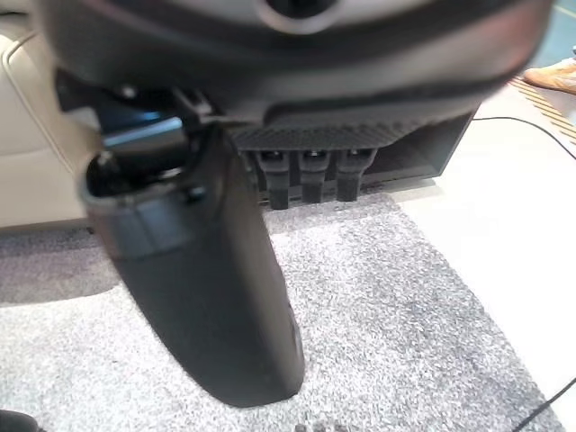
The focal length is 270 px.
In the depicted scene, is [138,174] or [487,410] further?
[487,410]

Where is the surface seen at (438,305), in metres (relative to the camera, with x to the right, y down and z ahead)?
(0.256, 0.136, 0.455)

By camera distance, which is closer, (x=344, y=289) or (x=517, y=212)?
(x=344, y=289)

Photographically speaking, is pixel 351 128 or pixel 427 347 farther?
pixel 427 347

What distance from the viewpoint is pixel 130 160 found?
5.9cm

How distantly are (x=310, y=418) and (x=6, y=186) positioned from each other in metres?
0.57

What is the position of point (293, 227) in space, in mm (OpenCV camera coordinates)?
(15, 5, 577)

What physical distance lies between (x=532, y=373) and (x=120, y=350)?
1.983 feet

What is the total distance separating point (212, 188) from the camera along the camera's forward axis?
5.9cm

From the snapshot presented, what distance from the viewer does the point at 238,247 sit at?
6.7cm

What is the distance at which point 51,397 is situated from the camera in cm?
36.2

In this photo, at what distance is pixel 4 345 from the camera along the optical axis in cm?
40.6

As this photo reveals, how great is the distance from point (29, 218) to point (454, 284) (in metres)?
0.75

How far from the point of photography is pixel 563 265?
508mm

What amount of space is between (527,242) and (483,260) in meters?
0.12

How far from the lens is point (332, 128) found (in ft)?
0.23

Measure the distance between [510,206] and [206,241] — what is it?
769mm

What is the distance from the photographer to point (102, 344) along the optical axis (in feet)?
1.34

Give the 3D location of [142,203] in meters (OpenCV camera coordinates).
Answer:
(-0.028, -0.004, 0.053)

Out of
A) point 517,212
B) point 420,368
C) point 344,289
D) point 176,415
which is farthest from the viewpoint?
point 517,212

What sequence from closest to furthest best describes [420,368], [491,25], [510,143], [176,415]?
[491,25]
[176,415]
[420,368]
[510,143]

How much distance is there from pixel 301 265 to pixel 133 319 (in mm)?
295

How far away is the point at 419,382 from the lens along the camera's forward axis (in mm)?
379
